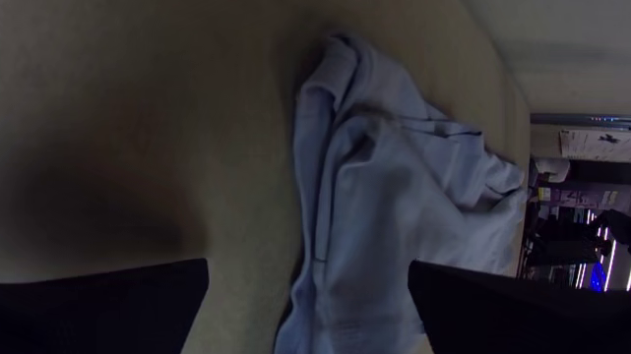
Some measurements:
A string stretched from point column 34, row 142 to point column 144, row 217 would measure 46 mm.
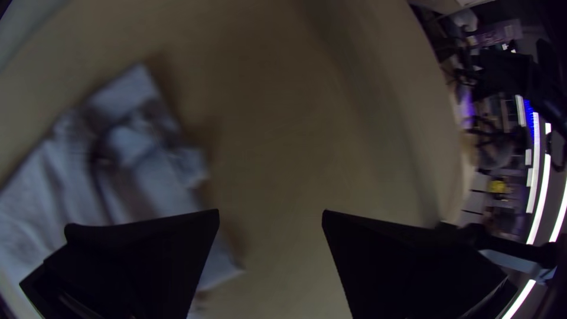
A string stretched from point column 152, row 155 to point column 259, row 290 would measure 183 mm.
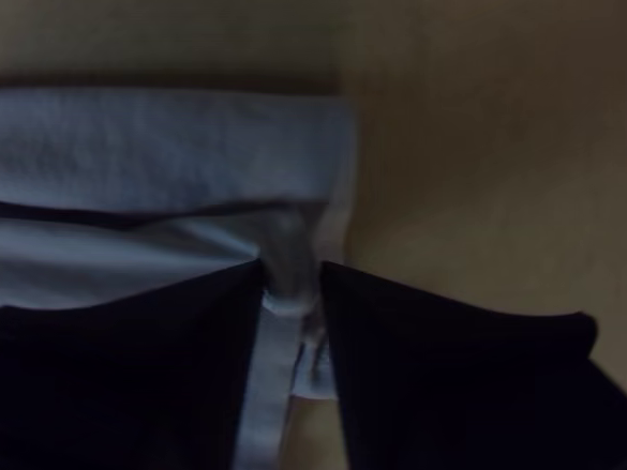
A string stretched from point column 147, row 167 to point column 344, row 207 would measure 65 mm.
